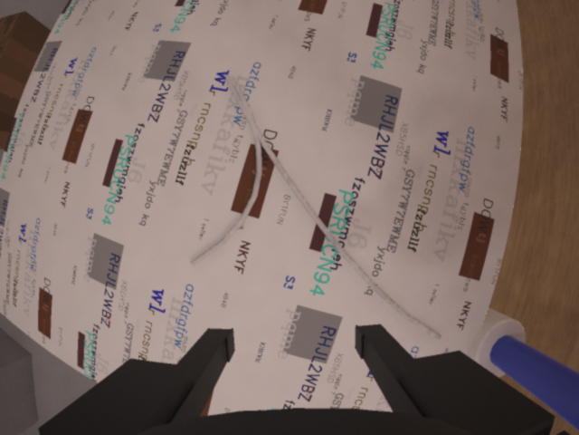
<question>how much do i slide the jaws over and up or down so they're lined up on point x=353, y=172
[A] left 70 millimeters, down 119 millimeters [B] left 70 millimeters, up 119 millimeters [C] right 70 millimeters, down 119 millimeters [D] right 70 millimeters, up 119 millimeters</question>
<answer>D</answer>
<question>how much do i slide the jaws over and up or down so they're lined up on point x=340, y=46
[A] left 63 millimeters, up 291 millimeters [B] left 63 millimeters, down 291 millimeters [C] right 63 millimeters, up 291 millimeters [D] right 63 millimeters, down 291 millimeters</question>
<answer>C</answer>
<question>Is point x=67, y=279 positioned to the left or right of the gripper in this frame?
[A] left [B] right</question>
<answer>A</answer>
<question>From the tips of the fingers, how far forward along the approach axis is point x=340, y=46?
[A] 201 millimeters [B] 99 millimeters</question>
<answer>A</answer>
